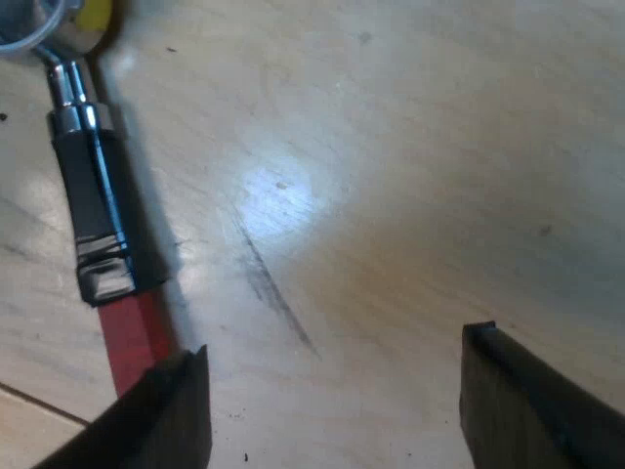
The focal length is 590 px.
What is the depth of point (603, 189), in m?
0.26
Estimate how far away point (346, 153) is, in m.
0.26
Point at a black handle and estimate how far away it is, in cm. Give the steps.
Location: (118, 266)
Opposite edges: (73, 132), (126, 295)
Span in the image = √((126 - 73)² + (295 - 132)²) = 171 px
Physical span ≈ 7.0 cm
Depth = focal length × physical span / span in the image = 590 × 7.0 / 171 = 24.2 cm
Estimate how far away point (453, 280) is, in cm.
26.5
